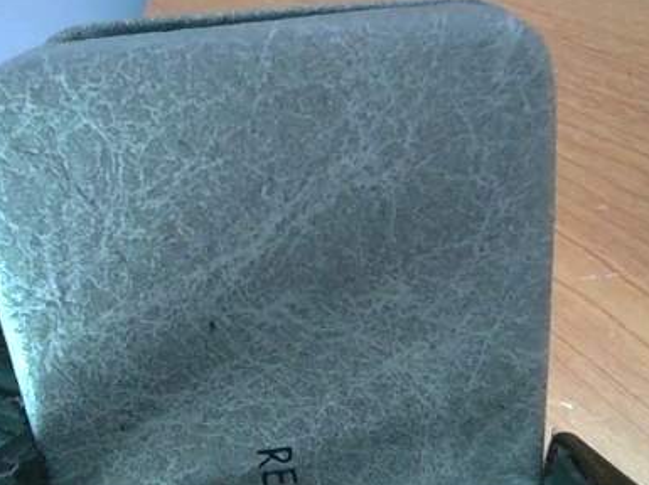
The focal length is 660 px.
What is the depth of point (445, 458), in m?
0.084
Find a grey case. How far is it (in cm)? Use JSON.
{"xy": [263, 226], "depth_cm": 7.4}
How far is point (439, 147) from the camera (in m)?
0.072
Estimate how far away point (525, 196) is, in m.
0.075
